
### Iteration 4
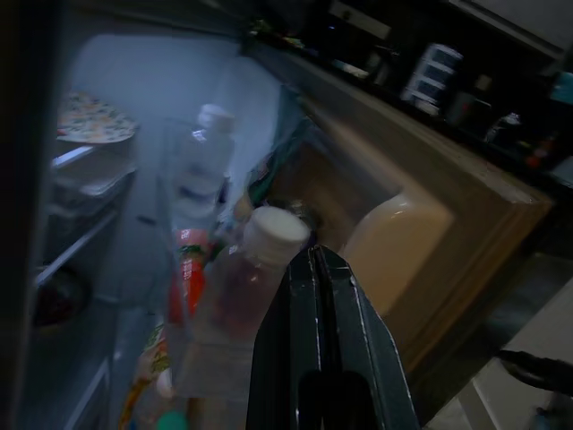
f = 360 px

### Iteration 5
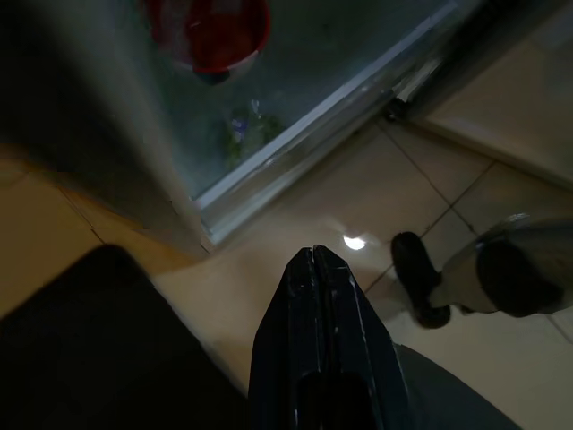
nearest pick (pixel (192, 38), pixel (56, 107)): pixel (56, 107)
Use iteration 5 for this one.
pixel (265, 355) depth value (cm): 7.6
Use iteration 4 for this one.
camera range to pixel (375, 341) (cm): 7.1
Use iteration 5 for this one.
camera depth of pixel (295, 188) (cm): 67.2
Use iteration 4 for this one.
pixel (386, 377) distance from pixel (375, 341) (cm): 0.7
